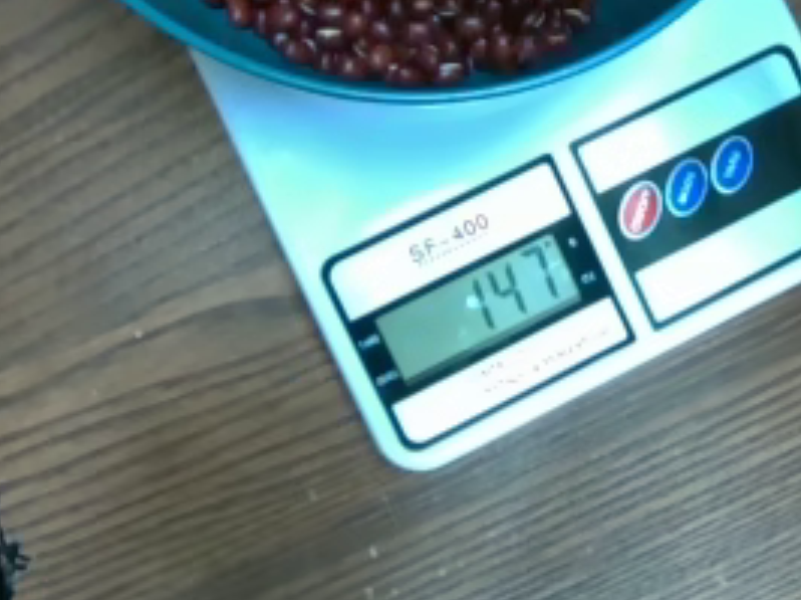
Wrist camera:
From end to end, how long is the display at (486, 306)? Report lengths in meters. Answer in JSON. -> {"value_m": 0.052}
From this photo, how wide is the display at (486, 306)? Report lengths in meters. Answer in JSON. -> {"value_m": 0.019}
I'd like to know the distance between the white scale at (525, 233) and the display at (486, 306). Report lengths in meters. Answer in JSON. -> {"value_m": 0.022}
